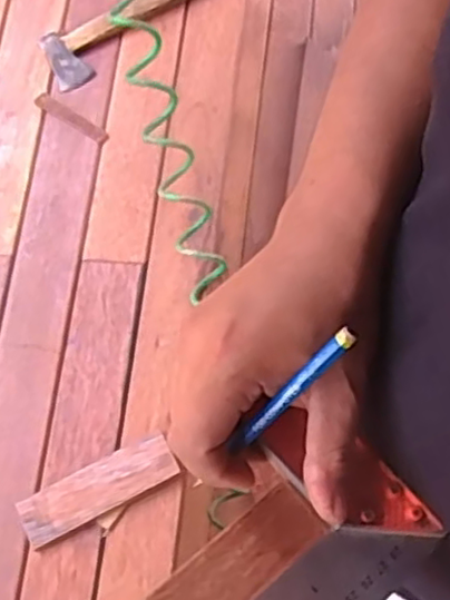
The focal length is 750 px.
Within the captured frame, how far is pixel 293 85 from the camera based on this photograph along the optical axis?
5.659 feet

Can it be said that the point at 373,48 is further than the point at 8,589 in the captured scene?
No

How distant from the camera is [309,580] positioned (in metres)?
0.317

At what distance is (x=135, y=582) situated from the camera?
88.1 centimetres

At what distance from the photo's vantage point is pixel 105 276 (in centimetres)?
105.8

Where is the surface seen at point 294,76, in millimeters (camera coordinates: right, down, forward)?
(159, -489, 1727)

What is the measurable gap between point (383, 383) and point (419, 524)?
0.069 metres

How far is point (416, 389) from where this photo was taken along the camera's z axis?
0.312m

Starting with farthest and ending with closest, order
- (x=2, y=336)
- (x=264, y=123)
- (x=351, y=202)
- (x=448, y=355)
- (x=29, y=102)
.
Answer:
(x=264, y=123) → (x=29, y=102) → (x=2, y=336) → (x=351, y=202) → (x=448, y=355)

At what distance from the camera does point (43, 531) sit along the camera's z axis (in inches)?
35.80

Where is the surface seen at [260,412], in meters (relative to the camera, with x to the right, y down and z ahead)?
(0.016, 0.050, 0.323)

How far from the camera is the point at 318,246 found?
335 millimetres

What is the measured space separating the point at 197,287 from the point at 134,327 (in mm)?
100

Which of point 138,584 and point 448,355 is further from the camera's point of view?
point 138,584

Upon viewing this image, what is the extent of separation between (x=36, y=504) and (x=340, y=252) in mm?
710

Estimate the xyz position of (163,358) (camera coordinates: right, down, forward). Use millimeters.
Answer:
(-80, 81, 999)

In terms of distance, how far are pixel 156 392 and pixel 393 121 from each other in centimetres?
67.9

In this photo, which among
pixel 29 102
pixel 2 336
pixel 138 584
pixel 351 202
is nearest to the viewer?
pixel 351 202

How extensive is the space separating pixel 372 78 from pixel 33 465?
73.9 centimetres

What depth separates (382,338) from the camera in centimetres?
33.8

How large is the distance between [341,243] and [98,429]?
2.299ft

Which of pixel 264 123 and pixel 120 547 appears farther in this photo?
pixel 264 123

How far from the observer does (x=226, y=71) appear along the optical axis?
3.862 ft
